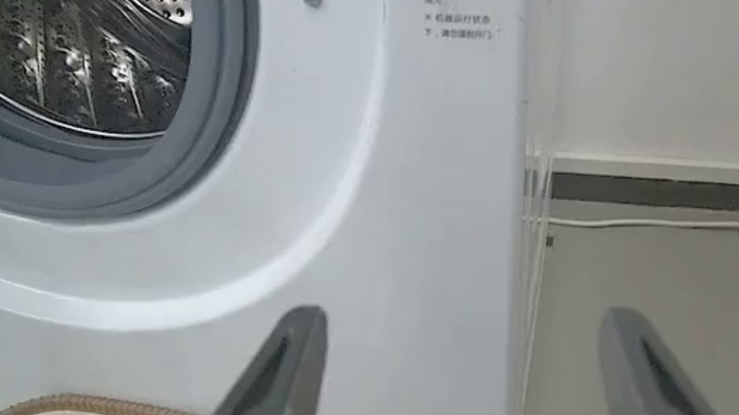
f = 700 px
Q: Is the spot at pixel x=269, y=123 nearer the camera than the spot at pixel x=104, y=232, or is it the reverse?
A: the spot at pixel x=269, y=123
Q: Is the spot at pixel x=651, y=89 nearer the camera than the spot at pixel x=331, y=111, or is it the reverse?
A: the spot at pixel x=331, y=111
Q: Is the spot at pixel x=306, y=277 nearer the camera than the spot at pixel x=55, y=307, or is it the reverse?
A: the spot at pixel x=306, y=277
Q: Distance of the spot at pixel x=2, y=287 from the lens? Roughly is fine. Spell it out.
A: five hundred twenty-three millimetres
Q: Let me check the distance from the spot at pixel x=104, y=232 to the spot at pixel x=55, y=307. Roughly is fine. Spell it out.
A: eighty-nine millimetres
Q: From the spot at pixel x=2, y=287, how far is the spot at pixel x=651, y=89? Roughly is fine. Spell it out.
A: seven hundred eighteen millimetres
